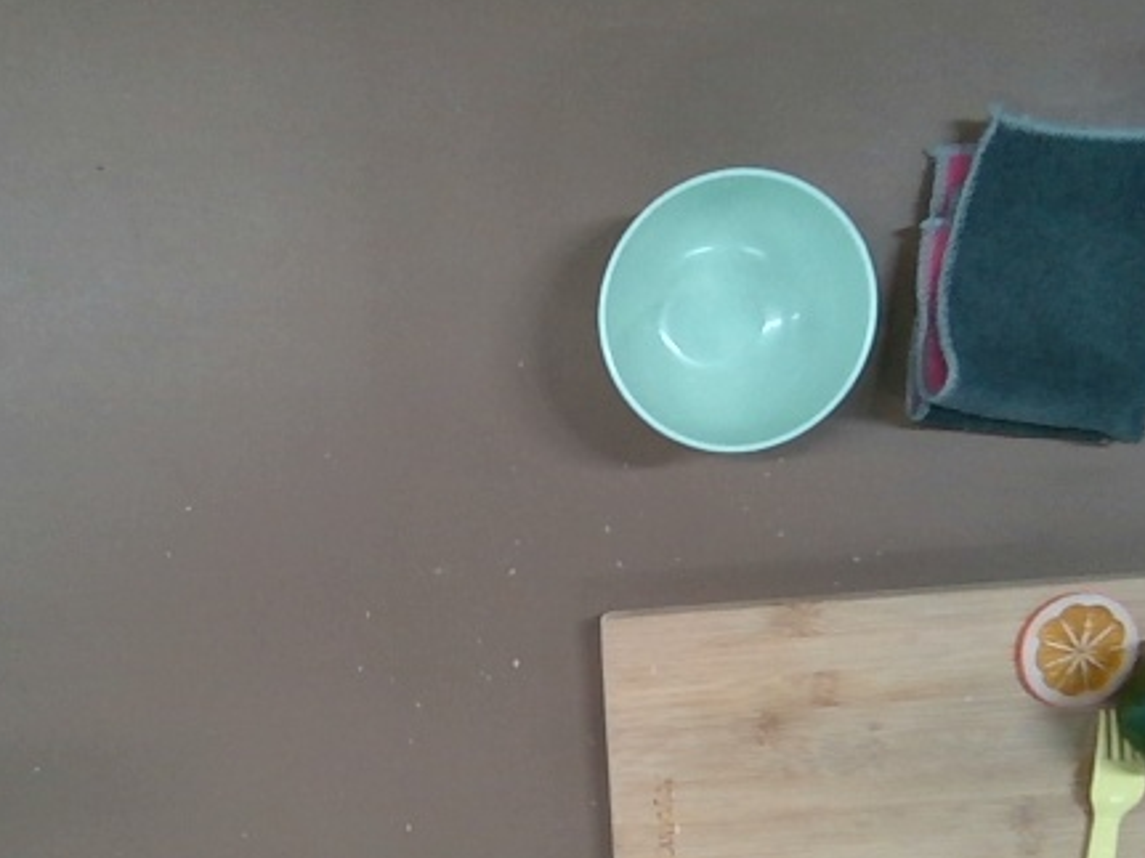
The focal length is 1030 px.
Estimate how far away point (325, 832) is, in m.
0.56
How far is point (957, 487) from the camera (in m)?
0.50
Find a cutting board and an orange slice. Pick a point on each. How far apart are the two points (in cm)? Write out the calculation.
Cutting board: pixel (843, 790), depth ≈ 52.5 cm
Orange slice: pixel (1079, 638), depth ≈ 49.9 cm
Gap across the image ≈ 13.3 cm
Depth gap = 52.5 − 49.9 = 2.6 cm
Straight-line distance = √(gap across the image² + depth gap²) = √(13.3² + 2.6²) = 13.6 cm
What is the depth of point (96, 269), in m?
0.50
